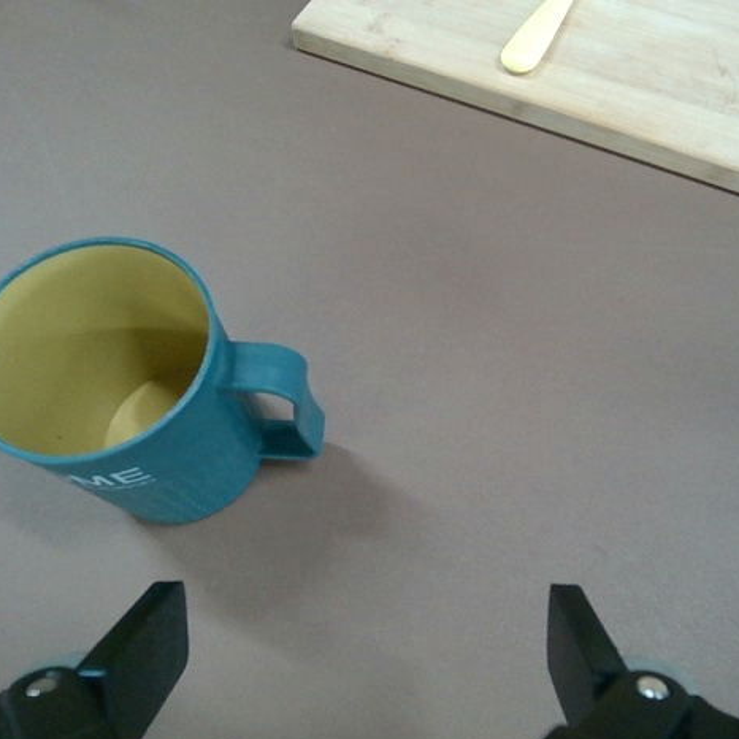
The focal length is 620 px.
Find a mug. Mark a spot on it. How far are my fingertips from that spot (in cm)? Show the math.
Where the fingertips would meet: pixel (367, 619), depth ≈ 16.4 cm
Mug: pixel (100, 371), depth ≈ 26.5 cm
Forward = object depth - fingertip depth = 26.5 - 16.4 = 10.1 cm
Right of the fingertips ≈ -12.2 cm
Down from the fingertips ≈ -6.9 cm
Total distance = √(forward² + right² + down²) = √(10.1² + (-12.2)² + (-6.9)²) = 17.3 cm
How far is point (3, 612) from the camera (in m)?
0.252
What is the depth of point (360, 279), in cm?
31.9
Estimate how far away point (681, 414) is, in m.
0.286
